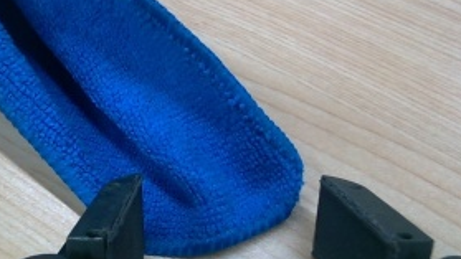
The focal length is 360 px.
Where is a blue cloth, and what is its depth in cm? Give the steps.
Pixel: (123, 101)
Edges: (34, 146), (175, 18)
Size in pixels = √((175 - 34)² + (146 - 18)²) = 190 px
Physical size ≈ 6.3 cm
Depth = focal length × physical size / size in pixels = 360 × 6.3 / 190 = 11.9 cm
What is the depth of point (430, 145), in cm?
12.4
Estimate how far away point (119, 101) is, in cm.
12.4
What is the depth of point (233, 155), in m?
0.10
